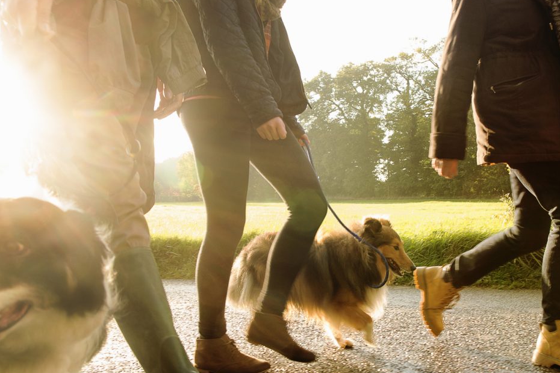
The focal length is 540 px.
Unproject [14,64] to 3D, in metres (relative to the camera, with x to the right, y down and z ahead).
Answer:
(-0.84, -0.39, 1.90)

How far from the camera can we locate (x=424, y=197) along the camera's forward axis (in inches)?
1457

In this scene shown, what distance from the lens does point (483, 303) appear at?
5.29 meters

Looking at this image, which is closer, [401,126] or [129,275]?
[129,275]

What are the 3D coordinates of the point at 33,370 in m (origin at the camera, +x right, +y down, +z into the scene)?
(-0.67, 0.51, 1.55)

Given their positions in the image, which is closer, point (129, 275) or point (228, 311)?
point (129, 275)

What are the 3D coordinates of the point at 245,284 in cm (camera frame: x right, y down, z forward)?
(-26, 78, 429)

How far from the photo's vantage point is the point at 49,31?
1.81 metres

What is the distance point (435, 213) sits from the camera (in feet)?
60.4

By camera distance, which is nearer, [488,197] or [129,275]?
[129,275]

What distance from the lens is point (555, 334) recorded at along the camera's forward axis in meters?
2.92

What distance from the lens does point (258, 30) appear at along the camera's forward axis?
119 inches

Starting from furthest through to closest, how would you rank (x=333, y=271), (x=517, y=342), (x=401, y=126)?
1. (x=401, y=126)
2. (x=333, y=271)
3. (x=517, y=342)

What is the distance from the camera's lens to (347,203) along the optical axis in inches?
1289

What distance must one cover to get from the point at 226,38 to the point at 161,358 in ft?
5.41

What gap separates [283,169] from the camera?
3044mm

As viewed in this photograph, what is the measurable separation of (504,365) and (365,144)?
40.9 meters

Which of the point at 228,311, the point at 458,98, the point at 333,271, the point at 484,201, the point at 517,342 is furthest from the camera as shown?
the point at 484,201

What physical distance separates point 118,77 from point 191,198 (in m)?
32.2

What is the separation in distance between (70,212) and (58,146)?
368 mm

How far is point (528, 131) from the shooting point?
2.89 m

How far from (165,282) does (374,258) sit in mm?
4107

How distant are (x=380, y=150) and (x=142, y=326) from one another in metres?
41.4
